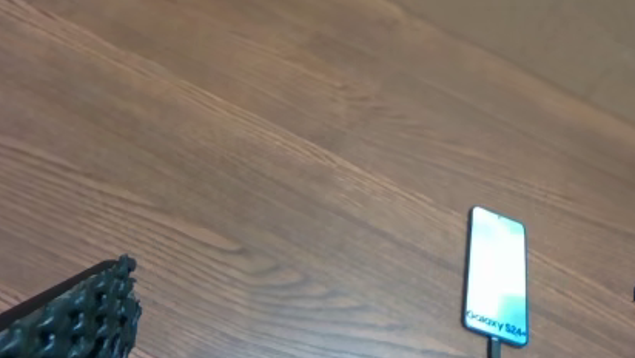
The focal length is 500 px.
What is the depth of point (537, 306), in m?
0.576
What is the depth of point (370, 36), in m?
0.798
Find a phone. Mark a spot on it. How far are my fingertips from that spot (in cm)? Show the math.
Where the fingertips would meet: at (370, 289), depth ≈ 9.5 cm
Phone: at (495, 293), depth ≈ 56.5 cm
Forward = object depth − fingertip depth = 56.5 − 9.5 = 47.0 cm
Right of the fingertips ≈ 13.6 cm
Down from the fingertips ≈ 17.2 cm
Straight-line distance = √(forward² + right² + down²) = √(47.0² + 13.6² + 17.2²) = 51.9 cm
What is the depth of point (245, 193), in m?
0.537
